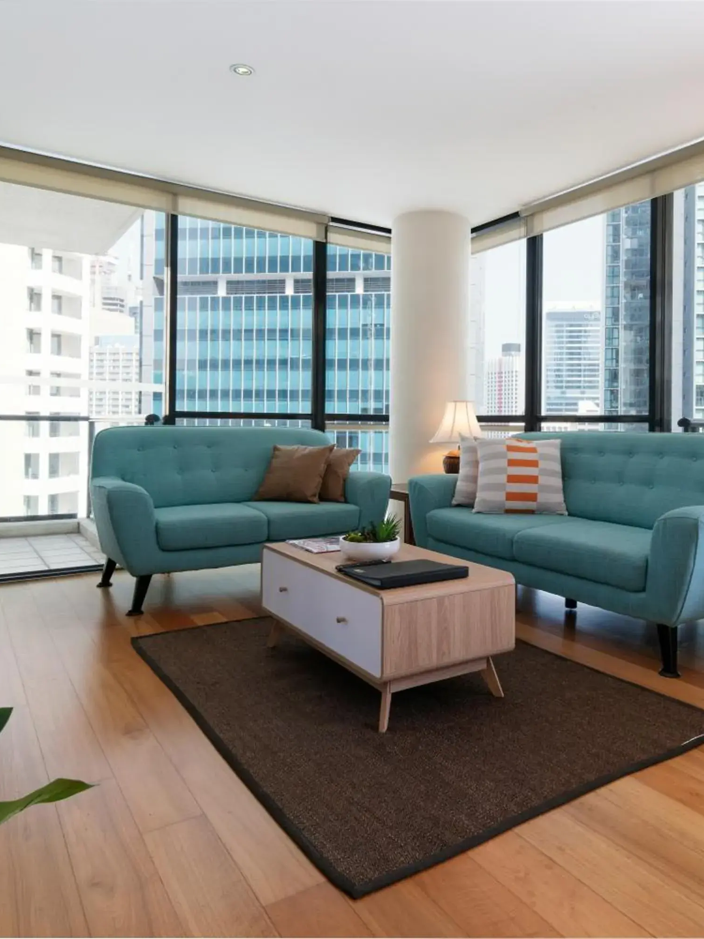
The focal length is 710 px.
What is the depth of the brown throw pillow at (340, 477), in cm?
410.9
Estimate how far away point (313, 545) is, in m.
2.773
